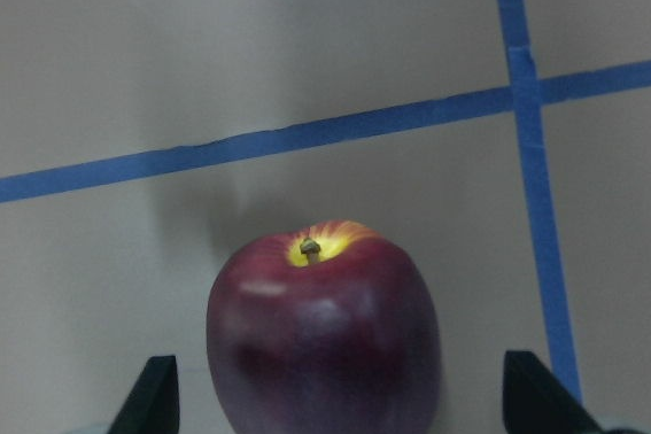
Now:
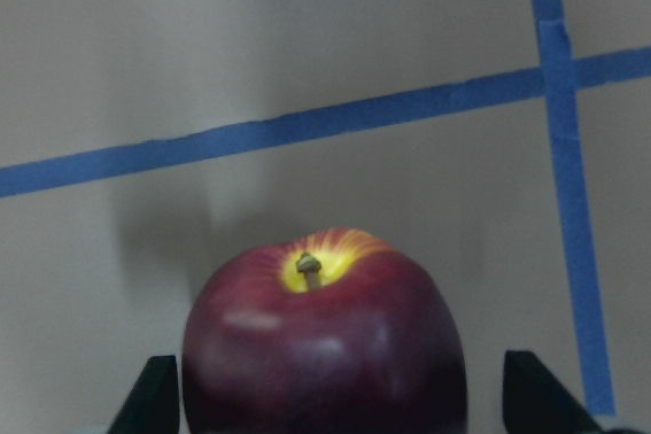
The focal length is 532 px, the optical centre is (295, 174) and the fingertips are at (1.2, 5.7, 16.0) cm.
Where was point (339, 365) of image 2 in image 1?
[333, 319]
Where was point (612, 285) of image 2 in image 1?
[574, 274]
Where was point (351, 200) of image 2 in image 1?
[349, 197]
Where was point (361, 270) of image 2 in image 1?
[352, 250]
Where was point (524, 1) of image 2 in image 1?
[495, 31]
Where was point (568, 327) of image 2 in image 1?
[537, 310]
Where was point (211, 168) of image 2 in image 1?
[231, 169]
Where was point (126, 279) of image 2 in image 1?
[160, 264]
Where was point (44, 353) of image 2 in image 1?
[86, 328]
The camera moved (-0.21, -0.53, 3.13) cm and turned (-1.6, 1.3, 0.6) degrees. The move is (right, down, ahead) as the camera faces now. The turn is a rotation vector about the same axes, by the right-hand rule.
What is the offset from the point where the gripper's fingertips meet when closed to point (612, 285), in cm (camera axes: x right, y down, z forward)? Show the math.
Match in image 1: (574, 274)
Lens distortion: small
Corrected for the turn = (574, 274) rotated by (1.6, -1.3, -0.6) degrees = (558, 255)
Shift in x = 558 - 612 = -54 px
Pixels from centre = 558 - 295 = 263 px
Depth = (focal length × move right - pixels from centre × move ahead) / shift = (532 × (-0.21) - 263 × 3.13) / (-54) = (-111.72 - 823.19) / (-54) = -934.91 / (-54) = 17.3 cm
Right of the camera = (x - centre x) × depth / focal length = (612 - 295) × 17.3 / 532 = 10.3 cm
Down from the camera = (y - centre y) × depth / focal length = (285 - 174) × 17.3 / 532 = 3.6 cm
Offset = (right, down, depth) - fingertips = (10.3, 3.6, 17.3) - (1.2, 5.7, 16.0) = (9.1, -2.1, 1.3) cm
Between the fingers? no
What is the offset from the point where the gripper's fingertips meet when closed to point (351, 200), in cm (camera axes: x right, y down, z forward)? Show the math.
Match in image 1: (349, 197)
Lens distortion: small
Corrected for the turn = (349, 197) rotated by (1.6, -1.3, -0.6) degrees = (337, 182)
Shift in y = 182 - 200 = -18 px
Pixels from centre = 182 - 174 = 8 px
Depth = (focal length × move down - pixels from centre × move ahead) / shift = (532 × (-0.53) - 8 × 3.13) / (-18) = (-281.96 - 25.04) / (-18) = -307 / (-18) = 17.1 cm
Right of the camera = (x - centre x) × depth / focal length = (351 - 295) × 17.1 / 532 = 1.8 cm
Down from the camera = (y - centre y) × depth / focal length = (200 - 174) × 17.1 / 532 = 0.8 cm
Offset = (right, down, depth) - fingertips = (1.8, 0.8, 17.1) - (1.2, 5.7, 16.0) = (0.6, -4.9, 1.1) cm
Between the fingers? no
